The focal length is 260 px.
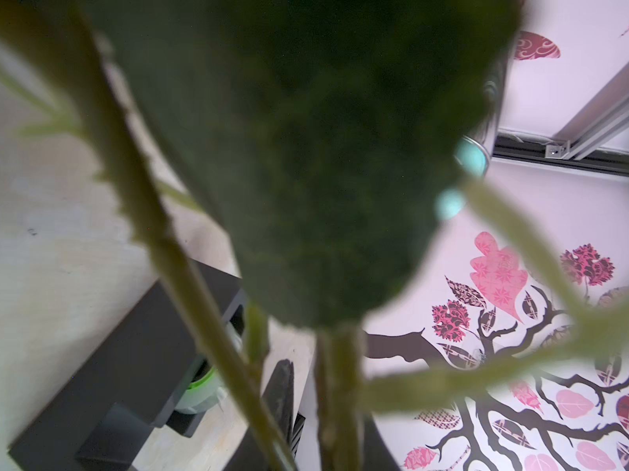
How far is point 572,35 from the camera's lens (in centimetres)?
38.0

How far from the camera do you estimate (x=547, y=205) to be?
1.973 feet

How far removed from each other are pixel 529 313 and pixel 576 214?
22.8 centimetres

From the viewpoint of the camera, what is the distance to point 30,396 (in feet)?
0.40

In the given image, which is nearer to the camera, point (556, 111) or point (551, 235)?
point (556, 111)

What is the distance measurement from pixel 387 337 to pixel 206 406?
1.920ft

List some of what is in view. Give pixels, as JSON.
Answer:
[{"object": "bouquets", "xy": [317, 163]}]

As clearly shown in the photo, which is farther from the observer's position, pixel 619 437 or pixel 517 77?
pixel 619 437

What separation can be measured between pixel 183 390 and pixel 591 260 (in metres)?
0.78

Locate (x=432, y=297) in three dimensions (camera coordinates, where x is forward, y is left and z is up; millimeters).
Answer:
(643, -281, -137)

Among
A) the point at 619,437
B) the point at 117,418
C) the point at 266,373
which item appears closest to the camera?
the point at 117,418

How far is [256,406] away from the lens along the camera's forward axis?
7.3 centimetres

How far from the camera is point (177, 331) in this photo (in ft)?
0.50

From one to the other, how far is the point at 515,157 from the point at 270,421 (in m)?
0.75

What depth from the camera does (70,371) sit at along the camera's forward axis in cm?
13.6

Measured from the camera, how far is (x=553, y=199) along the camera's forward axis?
1.968ft

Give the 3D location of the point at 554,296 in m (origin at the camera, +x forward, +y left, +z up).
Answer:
(0.574, -0.510, -0.121)

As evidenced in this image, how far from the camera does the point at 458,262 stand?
638 millimetres
